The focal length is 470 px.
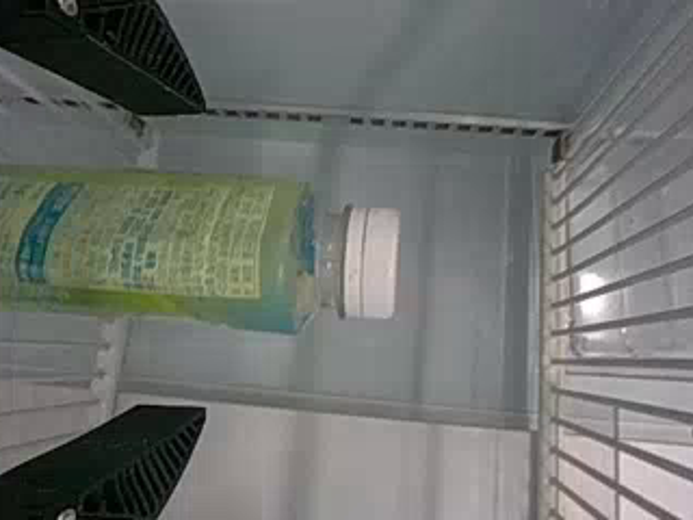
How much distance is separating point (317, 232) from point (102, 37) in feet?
0.268

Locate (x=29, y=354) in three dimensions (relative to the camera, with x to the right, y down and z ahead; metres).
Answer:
(-0.168, 0.050, 0.262)

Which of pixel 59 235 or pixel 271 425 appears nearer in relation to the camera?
pixel 59 235

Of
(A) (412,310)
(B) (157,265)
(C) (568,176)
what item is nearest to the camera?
(B) (157,265)

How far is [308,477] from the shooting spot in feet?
0.952

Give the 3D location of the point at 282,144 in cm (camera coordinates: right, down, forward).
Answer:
(-4.5, -8.3, 34.2)

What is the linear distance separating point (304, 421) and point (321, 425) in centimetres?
1.1

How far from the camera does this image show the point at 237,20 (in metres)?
0.235

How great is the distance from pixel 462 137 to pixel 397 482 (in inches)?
8.81

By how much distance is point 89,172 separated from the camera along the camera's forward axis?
0.179 meters

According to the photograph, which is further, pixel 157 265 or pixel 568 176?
pixel 568 176

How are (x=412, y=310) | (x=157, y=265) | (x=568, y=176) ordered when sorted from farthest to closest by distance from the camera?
(x=412, y=310) → (x=568, y=176) → (x=157, y=265)

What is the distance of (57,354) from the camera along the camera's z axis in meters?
0.279

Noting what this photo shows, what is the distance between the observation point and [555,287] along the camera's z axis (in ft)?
0.908

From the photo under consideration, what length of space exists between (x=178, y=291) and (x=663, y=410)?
6.68 inches

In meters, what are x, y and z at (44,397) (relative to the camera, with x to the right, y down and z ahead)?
(-0.168, 0.077, 0.275)

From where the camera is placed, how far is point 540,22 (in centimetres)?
20.6

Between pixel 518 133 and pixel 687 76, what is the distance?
144 millimetres

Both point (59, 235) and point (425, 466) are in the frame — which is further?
point (425, 466)

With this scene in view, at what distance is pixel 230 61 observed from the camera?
0.270 metres

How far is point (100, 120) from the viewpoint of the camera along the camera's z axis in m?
0.299

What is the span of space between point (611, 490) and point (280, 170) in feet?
0.895

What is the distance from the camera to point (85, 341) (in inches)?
11.75
